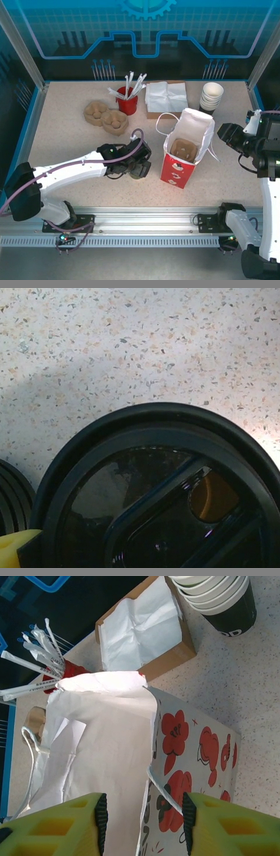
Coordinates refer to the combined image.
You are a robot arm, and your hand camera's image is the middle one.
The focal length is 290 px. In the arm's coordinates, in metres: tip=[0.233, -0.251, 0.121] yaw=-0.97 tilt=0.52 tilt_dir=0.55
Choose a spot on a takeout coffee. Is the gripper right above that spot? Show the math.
Takeout coffee: pixel (161, 522)
Spot straight below the gripper: (165, 545)
Gap right in the picture ≈ -0.002 m
Gap up in the picture ≈ 0.008 m
Picture right, in the arm's axes = (cos(yaw), sin(yaw)) = (cos(-0.97), sin(-0.97)) = (0.565, -0.825)
Picture up, in the arm's axes = (-sin(yaw), cos(yaw)) = (0.825, 0.565)
Move = gap right · picture right + gap up · picture up = -0.002 · (0.565, -0.825) + 0.008 · (0.825, 0.565) = (0.005, 0.006) m
Target = tip + move = (0.233, -0.251) + (0.005, 0.006) = (0.238, -0.245) m
Distance to move = √(0.005² + 0.006²) = 0.008 m
Lined up (within 0.02 m)? 0.008 < 0.02, so yes
